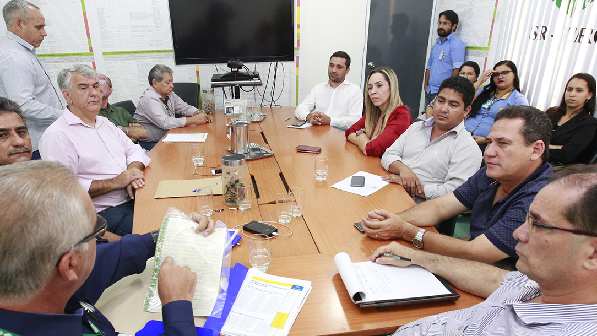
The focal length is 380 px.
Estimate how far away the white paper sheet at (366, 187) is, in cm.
233.6
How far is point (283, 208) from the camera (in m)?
1.961
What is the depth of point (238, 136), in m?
2.765
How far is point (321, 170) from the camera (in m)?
2.504
